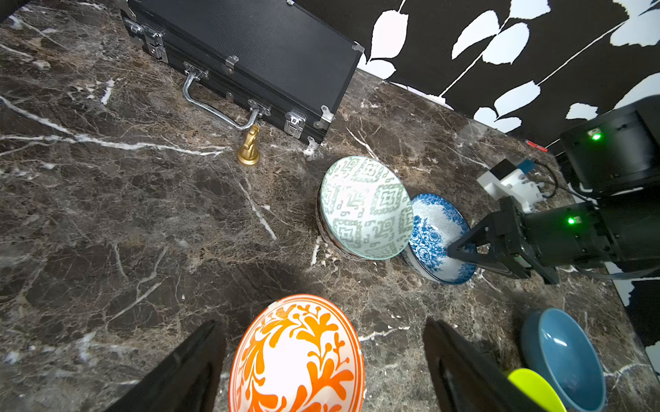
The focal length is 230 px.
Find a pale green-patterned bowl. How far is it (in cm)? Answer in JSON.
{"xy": [365, 199], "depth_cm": 31.2}
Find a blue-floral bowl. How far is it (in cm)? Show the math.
Pixel: (441, 226)
Edges: (436, 281), (448, 201)
Size in pixels = √((448 - 436)² + (281 - 201)²) = 81 px
Real size ≈ 10.9 cm
Depth = focal length × real size / size in pixels = 230 × 10.9 / 81 = 31.0 cm
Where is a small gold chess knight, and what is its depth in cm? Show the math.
Pixel: (248, 153)
Edges: (248, 165), (249, 129)
Size in pixels = √((249 - 248)² + (165 - 129)²) = 36 px
Real size ≈ 4.7 cm
Depth = focal length × real size / size in pixels = 230 × 4.7 / 36 = 30.0 cm
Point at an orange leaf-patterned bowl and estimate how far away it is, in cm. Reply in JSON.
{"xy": [299, 362], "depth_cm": 22.9}
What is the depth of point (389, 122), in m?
0.461
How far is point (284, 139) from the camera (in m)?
0.353
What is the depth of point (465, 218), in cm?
42.1
